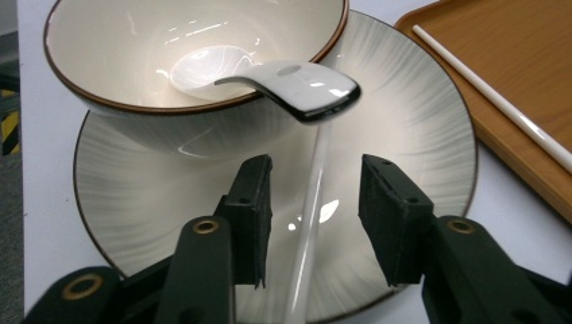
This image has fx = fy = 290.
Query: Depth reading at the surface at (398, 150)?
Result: 15.0 centimeters, roughly.
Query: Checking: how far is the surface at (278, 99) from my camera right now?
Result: 6.8 centimeters or so.
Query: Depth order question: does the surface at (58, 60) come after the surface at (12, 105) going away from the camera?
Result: No
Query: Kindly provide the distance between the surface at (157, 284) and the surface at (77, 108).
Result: Somewhere around 16.8 centimeters.
